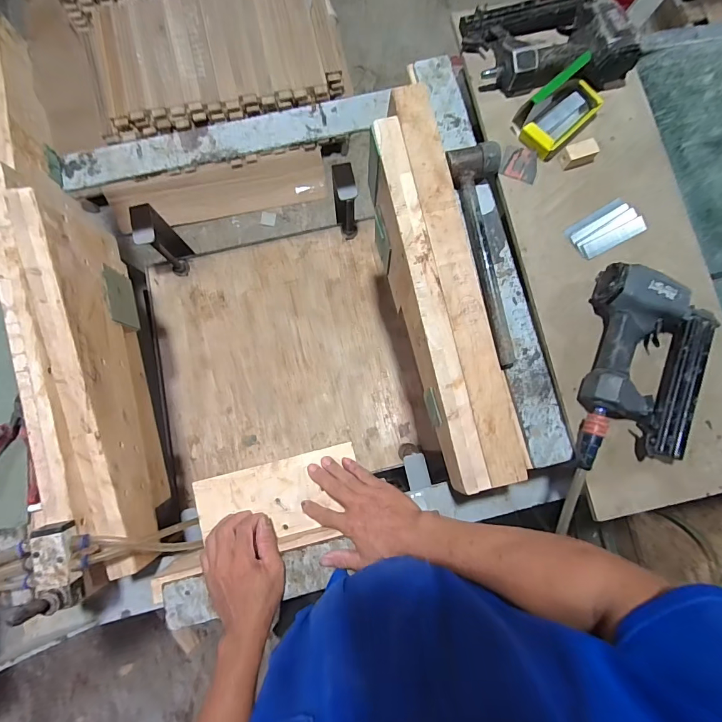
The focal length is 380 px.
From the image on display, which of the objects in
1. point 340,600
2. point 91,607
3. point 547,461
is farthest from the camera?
point 91,607

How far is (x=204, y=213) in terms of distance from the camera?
1.439m

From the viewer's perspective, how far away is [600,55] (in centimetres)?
56.0

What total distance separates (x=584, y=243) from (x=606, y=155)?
15.2 centimetres

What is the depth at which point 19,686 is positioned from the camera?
1.204m

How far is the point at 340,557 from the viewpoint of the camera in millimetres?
515

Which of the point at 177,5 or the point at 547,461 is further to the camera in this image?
the point at 177,5

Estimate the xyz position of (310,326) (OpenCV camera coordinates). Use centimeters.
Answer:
(-14.2, -9.8, 107.3)

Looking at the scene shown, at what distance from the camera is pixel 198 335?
1.056m

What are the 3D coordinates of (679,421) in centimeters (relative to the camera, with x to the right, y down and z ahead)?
(42.7, 8.1, 50.9)

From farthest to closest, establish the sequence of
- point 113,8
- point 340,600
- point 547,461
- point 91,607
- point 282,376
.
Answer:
point 113,8
point 282,376
point 91,607
point 547,461
point 340,600

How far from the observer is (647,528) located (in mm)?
1193

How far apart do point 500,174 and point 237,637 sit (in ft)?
2.400

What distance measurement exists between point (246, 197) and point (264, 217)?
97mm

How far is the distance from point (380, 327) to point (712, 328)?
703mm

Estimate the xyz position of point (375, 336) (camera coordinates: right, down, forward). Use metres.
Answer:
(0.040, -0.068, 1.069)

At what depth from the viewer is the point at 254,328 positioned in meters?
1.070

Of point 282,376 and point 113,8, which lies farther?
point 113,8

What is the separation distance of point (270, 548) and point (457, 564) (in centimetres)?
25.3

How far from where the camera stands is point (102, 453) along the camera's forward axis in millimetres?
538

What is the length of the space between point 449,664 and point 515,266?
0.505 metres

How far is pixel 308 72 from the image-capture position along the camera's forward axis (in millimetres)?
1154
